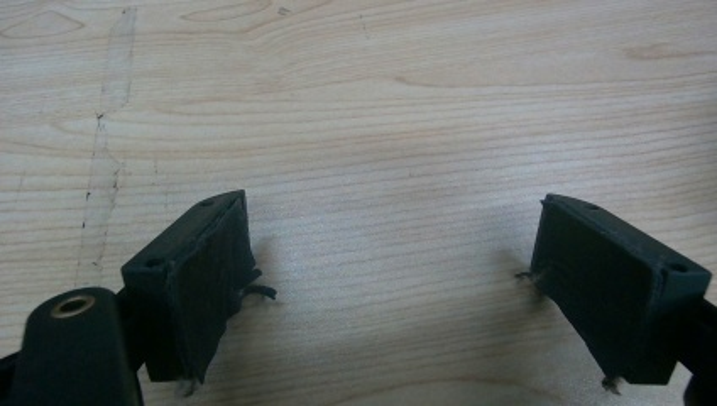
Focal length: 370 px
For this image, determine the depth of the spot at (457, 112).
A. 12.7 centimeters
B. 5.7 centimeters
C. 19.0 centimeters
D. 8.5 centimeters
A
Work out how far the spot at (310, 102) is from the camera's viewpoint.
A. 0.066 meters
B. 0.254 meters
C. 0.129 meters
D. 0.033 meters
C
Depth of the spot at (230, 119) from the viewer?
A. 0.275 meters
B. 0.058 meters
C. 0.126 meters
C
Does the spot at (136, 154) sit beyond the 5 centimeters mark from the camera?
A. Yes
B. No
A
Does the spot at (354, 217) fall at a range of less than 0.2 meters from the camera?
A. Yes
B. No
A
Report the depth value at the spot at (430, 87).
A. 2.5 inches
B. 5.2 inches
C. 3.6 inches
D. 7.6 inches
B
